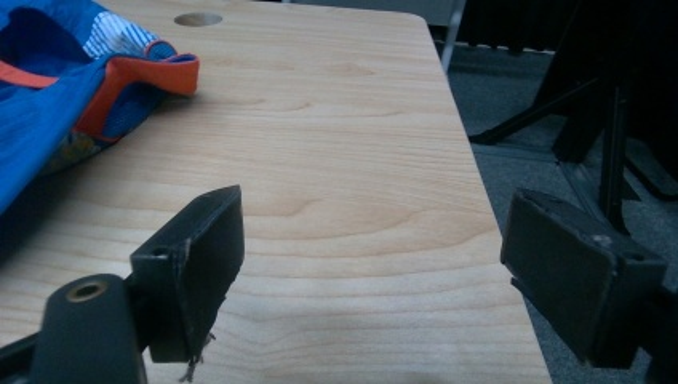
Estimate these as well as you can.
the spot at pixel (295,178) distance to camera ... 19 centimetres
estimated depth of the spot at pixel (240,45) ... 32 centimetres
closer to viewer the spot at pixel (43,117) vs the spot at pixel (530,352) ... The spot at pixel (530,352)
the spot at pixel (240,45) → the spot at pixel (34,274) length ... 25 centimetres
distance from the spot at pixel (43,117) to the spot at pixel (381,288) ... 17 centimetres
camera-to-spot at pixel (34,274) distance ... 14 centimetres
